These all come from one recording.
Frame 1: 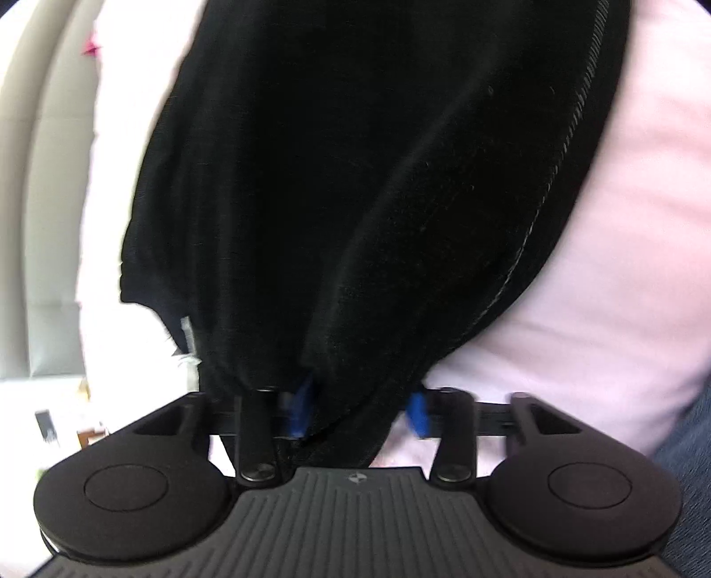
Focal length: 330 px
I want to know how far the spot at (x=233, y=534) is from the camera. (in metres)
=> 0.043
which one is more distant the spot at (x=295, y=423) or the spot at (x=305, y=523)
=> spot at (x=295, y=423)
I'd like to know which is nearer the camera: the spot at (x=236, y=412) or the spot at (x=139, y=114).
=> spot at (x=236, y=412)
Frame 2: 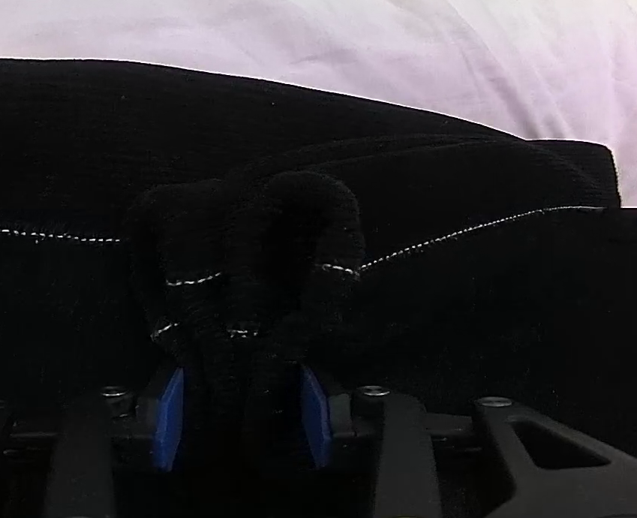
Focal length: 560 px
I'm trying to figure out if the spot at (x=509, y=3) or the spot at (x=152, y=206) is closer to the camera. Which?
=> spot at (x=152, y=206)
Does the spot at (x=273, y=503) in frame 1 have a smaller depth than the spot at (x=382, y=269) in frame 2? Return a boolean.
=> true
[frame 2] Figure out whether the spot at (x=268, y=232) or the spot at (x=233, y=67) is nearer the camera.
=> spot at (x=268, y=232)
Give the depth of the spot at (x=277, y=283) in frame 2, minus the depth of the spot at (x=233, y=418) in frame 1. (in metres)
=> 0.053
